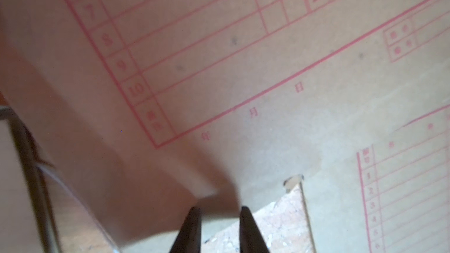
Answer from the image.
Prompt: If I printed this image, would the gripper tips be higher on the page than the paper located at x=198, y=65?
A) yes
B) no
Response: B)

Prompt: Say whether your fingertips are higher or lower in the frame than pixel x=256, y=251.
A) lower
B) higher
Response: B)

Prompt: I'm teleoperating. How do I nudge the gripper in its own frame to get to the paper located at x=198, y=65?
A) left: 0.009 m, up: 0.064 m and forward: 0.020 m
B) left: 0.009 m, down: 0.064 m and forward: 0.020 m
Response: A)

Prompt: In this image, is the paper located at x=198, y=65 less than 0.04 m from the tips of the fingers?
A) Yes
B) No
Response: B)

